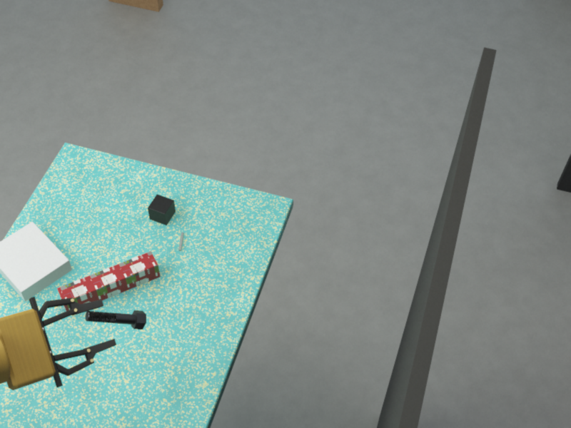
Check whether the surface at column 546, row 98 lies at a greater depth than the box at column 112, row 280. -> yes
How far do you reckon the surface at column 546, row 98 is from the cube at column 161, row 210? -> 7.0 feet
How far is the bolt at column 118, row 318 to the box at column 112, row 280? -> 1.1 feet
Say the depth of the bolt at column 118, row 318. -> 3.9 feet
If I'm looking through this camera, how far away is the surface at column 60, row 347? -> 4.9 feet
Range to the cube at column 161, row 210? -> 5.3 feet
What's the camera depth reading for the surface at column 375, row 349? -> 8.4 feet
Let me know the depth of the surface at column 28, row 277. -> 5.0 feet
